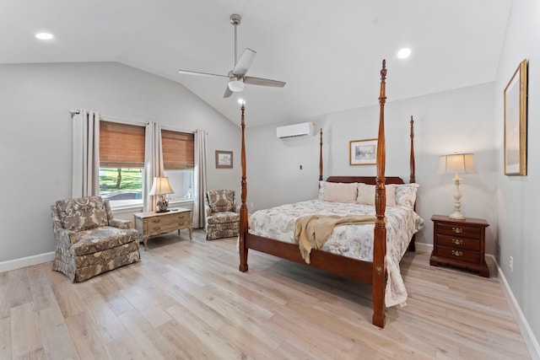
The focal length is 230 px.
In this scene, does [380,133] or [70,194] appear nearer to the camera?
[380,133]

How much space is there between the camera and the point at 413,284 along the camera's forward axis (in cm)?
272

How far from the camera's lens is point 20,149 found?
327 centimetres

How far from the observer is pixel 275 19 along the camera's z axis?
117 inches

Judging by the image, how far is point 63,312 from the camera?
2.23m

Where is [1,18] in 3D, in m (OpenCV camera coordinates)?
(-2.49, -1.49, 2.17)

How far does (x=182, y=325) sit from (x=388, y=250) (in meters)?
1.93

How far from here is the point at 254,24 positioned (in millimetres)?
3062

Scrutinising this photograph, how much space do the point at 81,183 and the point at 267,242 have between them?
125 inches

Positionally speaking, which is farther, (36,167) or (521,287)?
(36,167)

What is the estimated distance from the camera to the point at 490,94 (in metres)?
3.32

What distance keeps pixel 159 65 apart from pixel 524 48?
487cm

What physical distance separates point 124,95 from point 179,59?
1.23m

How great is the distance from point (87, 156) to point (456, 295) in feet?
17.5

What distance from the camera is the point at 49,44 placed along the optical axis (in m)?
2.85

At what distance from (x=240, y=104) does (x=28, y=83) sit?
3.40 metres

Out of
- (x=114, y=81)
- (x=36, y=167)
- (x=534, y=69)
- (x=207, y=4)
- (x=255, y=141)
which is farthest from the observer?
(x=255, y=141)

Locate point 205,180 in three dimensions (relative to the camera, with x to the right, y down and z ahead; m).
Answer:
(-1.51, 0.00, 5.48)

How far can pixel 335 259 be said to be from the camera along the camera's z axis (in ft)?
7.54

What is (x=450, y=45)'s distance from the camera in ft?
9.64

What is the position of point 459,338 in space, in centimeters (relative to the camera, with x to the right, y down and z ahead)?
(148, 124, 184)

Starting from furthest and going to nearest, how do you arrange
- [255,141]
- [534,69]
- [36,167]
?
[255,141] → [36,167] → [534,69]
